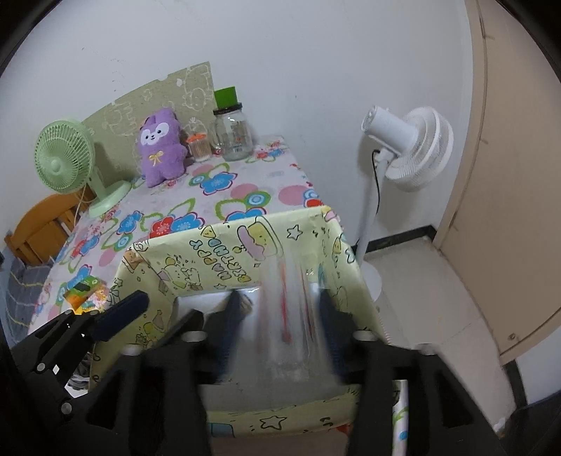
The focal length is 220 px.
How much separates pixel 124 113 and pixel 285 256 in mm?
676

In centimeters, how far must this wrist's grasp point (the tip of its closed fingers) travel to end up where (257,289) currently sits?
9.8

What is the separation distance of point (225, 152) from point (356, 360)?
0.533 metres

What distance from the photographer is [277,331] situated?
0.191 m

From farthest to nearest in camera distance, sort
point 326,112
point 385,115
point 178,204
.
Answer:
point 326,112, point 385,115, point 178,204

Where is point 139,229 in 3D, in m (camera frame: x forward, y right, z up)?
(0.369, -0.279, 0.021)

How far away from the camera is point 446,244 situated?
98.6 cm

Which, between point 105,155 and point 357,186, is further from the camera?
point 357,186

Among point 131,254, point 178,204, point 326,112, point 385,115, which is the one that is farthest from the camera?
point 326,112

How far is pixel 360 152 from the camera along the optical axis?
2.308ft

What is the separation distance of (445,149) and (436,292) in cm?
81.3

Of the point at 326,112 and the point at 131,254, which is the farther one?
the point at 326,112

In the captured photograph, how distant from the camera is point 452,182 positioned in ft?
2.705

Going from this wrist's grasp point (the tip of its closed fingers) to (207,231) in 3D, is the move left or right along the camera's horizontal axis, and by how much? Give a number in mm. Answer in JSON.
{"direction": "left", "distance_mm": 61}

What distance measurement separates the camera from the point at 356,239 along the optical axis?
100.7cm

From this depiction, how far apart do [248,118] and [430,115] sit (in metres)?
0.536

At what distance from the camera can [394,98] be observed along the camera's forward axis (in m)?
0.556

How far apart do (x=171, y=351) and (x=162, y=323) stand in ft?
0.518

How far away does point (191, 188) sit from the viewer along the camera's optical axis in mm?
448

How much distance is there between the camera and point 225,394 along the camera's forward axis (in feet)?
0.515

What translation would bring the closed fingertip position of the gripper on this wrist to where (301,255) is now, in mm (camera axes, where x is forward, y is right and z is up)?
(70, 19, 23)

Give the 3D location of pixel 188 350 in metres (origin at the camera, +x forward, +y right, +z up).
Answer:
(0.067, -0.033, -0.041)

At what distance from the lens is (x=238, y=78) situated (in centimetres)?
47.6

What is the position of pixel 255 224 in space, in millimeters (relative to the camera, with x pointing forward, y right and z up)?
(175, -19, 13)

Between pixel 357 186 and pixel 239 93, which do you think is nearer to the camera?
pixel 239 93

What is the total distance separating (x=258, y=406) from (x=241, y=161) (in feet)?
1.634

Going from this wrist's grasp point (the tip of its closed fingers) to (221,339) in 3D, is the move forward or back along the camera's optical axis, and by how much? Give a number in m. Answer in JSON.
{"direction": "back", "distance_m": 0.053}
